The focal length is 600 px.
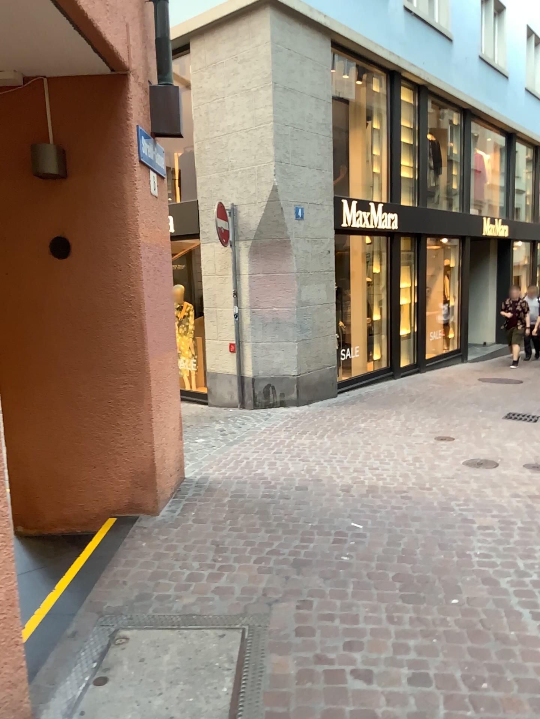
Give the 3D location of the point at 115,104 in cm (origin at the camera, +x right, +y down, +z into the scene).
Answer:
(-91, -147, 354)

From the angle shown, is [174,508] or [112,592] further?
[174,508]

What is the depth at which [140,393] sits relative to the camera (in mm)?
3871

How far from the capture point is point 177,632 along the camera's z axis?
251 centimetres

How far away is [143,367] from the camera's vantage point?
3893 millimetres

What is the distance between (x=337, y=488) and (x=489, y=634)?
2.01 m

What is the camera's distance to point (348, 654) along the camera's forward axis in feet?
7.66

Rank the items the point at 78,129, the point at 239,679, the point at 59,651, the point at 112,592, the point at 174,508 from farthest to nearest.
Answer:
the point at 174,508 > the point at 78,129 > the point at 112,592 > the point at 59,651 > the point at 239,679

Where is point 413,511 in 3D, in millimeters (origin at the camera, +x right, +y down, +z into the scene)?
(950, 1049, 3920)

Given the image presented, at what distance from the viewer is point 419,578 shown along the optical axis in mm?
2961

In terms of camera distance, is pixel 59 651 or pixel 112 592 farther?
pixel 112 592

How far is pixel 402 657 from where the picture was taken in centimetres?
231

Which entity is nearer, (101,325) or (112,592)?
(112,592)

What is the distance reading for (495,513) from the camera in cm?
385

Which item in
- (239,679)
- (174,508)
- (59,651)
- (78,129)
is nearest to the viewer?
(239,679)

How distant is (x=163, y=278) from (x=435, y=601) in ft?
8.63

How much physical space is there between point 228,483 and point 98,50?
303 cm

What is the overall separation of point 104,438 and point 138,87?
2.24 m

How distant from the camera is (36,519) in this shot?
389 cm

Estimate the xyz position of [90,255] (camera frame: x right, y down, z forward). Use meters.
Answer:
(-1.09, -0.59, 3.65)

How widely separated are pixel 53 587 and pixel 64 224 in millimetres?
2075

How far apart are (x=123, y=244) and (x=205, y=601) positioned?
6.97 feet

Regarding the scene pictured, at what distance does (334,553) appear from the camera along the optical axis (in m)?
3.27
